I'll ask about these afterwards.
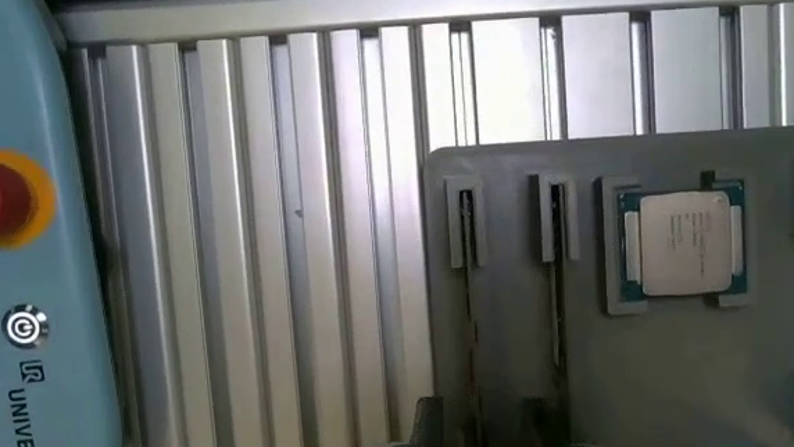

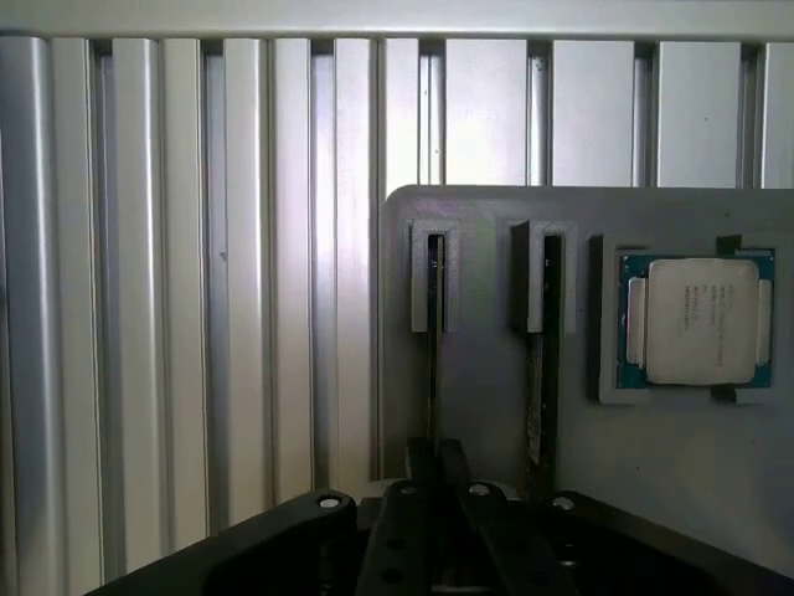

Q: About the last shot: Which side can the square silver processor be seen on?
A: Right.
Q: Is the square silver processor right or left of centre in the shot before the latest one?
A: Right.
